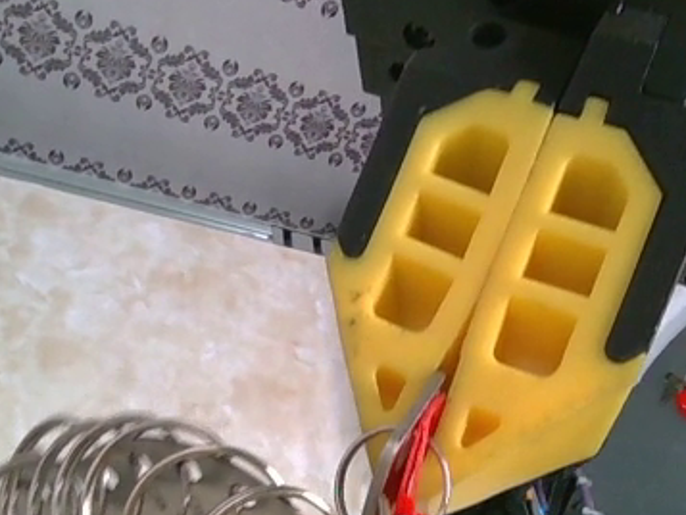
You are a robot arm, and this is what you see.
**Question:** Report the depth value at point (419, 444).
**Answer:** Around 109 millimetres

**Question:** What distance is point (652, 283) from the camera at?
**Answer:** Around 106 millimetres

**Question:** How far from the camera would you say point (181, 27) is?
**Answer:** Around 628 millimetres

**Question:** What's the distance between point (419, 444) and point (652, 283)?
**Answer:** Around 41 millimetres

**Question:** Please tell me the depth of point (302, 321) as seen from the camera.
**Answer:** Around 601 millimetres

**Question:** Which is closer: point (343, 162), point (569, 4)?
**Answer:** Point (569, 4)

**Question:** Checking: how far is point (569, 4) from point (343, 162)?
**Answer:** Around 603 millimetres

